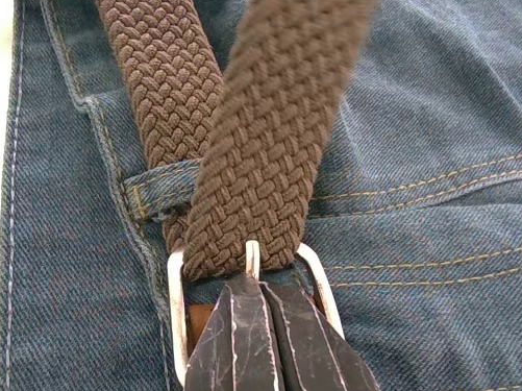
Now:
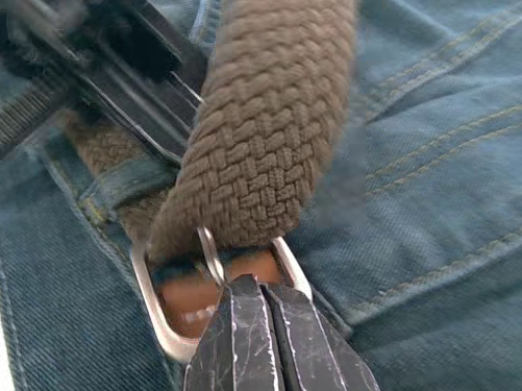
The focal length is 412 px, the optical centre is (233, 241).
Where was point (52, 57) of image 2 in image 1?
moved
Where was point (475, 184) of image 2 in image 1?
out of view
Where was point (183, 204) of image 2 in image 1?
moved
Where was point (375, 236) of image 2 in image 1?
[429, 335]
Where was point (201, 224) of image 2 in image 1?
moved
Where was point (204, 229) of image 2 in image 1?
moved
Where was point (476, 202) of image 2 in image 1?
out of view
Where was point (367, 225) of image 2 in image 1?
[422, 320]
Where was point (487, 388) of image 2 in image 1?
out of view
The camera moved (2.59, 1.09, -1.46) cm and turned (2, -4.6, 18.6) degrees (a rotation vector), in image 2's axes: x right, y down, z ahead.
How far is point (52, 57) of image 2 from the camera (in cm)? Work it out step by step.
In image 1: it moved, so can't triangulate
Depth ≈ 11.8 cm
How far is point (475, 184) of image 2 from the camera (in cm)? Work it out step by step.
In image 1: out of view, so can't triangulate
Depth ≈ 12.5 cm
